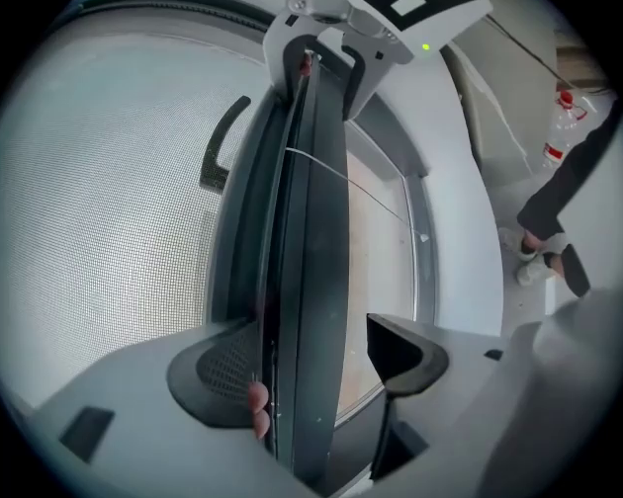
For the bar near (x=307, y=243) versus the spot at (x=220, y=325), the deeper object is the bar near (x=307, y=243).
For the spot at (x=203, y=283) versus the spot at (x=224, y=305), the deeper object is the spot at (x=203, y=283).
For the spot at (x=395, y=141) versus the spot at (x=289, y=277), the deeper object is the spot at (x=395, y=141).
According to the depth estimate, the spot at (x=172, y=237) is 11.8 centimetres from the camera.
